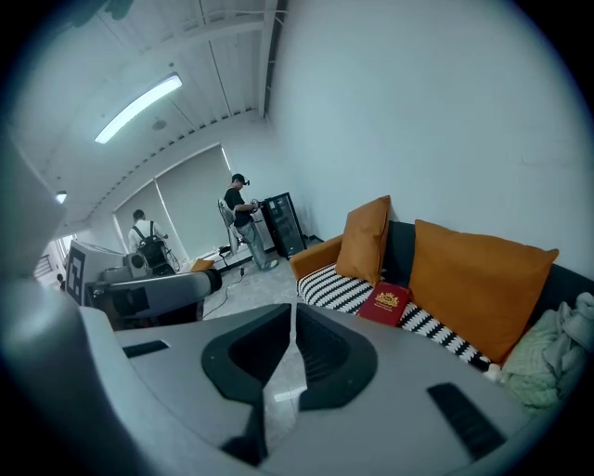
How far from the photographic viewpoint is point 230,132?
2.25 m

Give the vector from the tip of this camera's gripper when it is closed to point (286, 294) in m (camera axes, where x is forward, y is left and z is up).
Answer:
(1.430, 0.125, -0.602)

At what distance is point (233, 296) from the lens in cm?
182.6

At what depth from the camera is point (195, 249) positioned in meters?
2.75

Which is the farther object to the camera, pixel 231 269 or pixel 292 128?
pixel 231 269

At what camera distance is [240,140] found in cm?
233.9

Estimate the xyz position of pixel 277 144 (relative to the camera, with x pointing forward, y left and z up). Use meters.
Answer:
(2.457, 0.407, 1.794)

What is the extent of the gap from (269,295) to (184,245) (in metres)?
2.50

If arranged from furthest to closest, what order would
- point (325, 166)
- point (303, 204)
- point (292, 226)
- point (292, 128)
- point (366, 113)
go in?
point (303, 204), point (292, 226), point (292, 128), point (325, 166), point (366, 113)

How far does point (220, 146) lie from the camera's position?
235.3 centimetres

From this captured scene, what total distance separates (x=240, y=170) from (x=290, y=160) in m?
1.04

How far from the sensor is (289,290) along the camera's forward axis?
158.2 cm

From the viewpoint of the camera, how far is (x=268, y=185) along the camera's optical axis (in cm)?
262.5

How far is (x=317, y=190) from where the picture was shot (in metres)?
1.69

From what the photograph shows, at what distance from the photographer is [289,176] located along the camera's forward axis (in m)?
2.59

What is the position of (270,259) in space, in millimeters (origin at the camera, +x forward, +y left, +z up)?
(2553, 505, -428)

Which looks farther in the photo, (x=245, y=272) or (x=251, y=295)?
(x=245, y=272)

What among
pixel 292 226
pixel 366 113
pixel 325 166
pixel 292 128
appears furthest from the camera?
pixel 292 226

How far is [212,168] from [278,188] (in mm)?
1444

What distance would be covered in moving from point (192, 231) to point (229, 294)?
5.773ft

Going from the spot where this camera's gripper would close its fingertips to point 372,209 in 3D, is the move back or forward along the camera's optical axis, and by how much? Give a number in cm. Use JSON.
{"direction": "forward", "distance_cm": 67.1}

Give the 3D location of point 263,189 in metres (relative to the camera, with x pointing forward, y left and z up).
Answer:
(2.624, 0.676, 0.921)

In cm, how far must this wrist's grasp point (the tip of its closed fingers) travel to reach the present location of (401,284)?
83.3

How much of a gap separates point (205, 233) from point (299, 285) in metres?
2.63

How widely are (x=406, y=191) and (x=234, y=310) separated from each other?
6.527 feet

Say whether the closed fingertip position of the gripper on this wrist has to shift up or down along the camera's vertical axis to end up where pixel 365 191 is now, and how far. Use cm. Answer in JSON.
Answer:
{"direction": "up", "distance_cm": 37.4}
